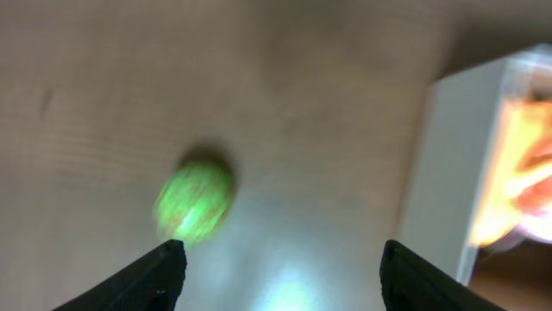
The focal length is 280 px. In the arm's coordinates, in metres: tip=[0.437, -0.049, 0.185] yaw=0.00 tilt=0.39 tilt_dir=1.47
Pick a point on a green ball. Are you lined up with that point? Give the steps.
Green ball: at (194, 201)
Spot straight below the gripper: (269, 174)
Gap right in the picture: about -0.062 m
Gap up in the picture: about -0.013 m
Picture right, in the arm's axes = (cos(yaw), sin(yaw)) = (cos(0.00), sin(0.00)) = (1.000, 0.000)
Picture up, in the arm's axes = (-sin(yaw), cos(yaw)) = (0.000, 1.000)
Move = gap right * picture right + gap up * picture up = -0.062 * (1.000, 0.000) + (-0.013) * (0.000, 1.000) = (-0.062, -0.013) m
Goal = tip + move = (0.437, -0.049) + (-0.062, -0.013) = (0.375, -0.062) m
Distance to move = sqrt((-0.062)^2 + (-0.013)^2) = 0.063 m
Lined up (within 0.02 m)? 0.063 >= 0.02, so no
